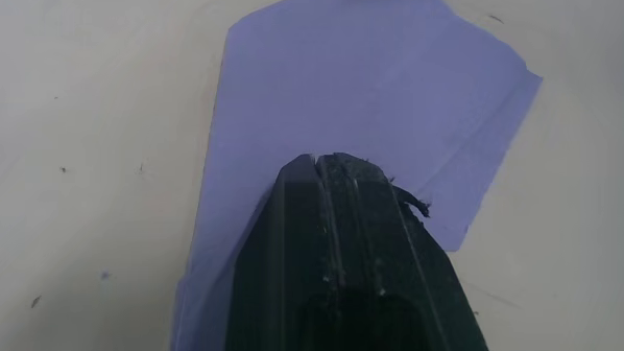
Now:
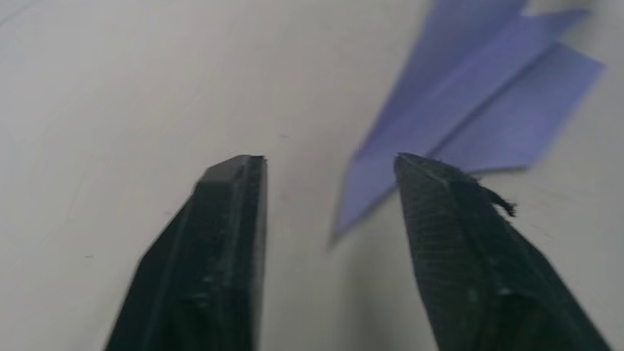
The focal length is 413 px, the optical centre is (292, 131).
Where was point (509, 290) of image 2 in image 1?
on the gripper
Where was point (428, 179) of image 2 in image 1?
on the gripper
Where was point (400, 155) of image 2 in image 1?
on the gripper
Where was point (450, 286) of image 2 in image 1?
on the gripper
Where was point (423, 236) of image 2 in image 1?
on the gripper
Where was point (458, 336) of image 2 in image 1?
on the gripper
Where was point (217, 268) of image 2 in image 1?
on the gripper
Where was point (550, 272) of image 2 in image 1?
on the gripper
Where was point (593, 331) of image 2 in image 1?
on the gripper
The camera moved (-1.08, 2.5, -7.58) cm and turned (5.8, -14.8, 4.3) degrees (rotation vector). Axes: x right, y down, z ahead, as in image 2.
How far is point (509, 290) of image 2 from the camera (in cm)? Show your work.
Same point in image 1: it moves with the camera, so can't triangulate
Estimated depth ≈ 5.7 cm
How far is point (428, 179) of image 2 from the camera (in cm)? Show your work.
Same point in image 1: it moves with the camera, so can't triangulate
Estimated depth ≈ 7.8 cm
